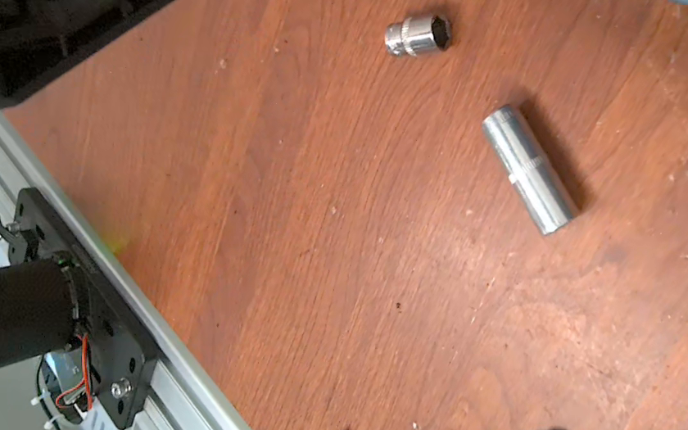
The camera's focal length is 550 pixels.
Question: Please report the distance between the lens and the surface at x=312, y=183. In centimetres, please.
Answer: Roughly 29.1 cm.

Question: Looking at this photo, would you say the surface at x=110, y=204 is nearer to the camera than the surface at x=236, y=183? Reply YES or NO.
Answer: NO.

Question: The surface at x=202, y=198 is how far from the camera, in centimetres?
Answer: Roughly 35.8 cm.

Question: What is the direct line distance between the surface at x=236, y=183 and the surface at x=110, y=204, in centimetres?
Answer: Roughly 14.2 cm.

Question: Along the viewing direction, how far away is the surface at x=237, y=338, in centimetres?
Answer: Roughly 35.1 cm.

Question: Report the point-to-point distance between the surface at x=102, y=265 and the surface at x=155, y=103. In centimetres, please.
Answer: Roughly 13.0 cm.

